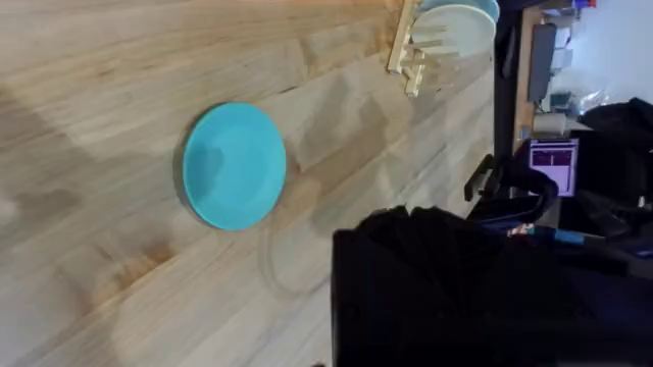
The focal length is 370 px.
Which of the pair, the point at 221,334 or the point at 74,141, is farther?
the point at 221,334

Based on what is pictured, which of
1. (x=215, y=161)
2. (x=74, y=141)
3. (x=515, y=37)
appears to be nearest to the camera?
(x=74, y=141)

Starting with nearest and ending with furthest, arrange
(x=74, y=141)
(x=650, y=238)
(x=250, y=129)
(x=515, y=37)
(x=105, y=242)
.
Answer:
1. (x=74, y=141)
2. (x=105, y=242)
3. (x=250, y=129)
4. (x=650, y=238)
5. (x=515, y=37)

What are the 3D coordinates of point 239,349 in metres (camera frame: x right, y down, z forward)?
(-0.085, 0.163, 0.374)

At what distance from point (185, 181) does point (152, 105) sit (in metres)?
0.06

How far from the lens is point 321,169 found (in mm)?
444

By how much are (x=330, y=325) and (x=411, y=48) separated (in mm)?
422

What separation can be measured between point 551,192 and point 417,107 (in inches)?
43.12

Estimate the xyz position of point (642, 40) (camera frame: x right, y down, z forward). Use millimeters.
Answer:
(1621, -747, 1888)

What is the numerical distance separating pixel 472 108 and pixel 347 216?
509mm

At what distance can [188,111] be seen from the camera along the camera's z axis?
0.30 meters

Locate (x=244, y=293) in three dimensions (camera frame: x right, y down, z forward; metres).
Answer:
(-0.079, 0.106, 0.371)

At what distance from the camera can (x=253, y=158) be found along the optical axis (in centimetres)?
35.4

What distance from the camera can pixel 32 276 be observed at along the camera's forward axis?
0.759 ft

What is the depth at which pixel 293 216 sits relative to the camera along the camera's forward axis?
415 mm

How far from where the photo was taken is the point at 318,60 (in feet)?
1.37

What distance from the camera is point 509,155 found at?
1834 mm

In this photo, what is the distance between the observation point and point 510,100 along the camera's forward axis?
175.7cm

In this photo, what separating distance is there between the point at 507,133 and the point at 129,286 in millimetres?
1838

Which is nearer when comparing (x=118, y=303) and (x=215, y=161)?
(x=118, y=303)

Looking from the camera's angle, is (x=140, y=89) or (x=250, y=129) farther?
(x=250, y=129)

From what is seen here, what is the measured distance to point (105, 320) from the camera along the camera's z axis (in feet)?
0.88

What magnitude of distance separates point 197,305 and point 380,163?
12.84 inches
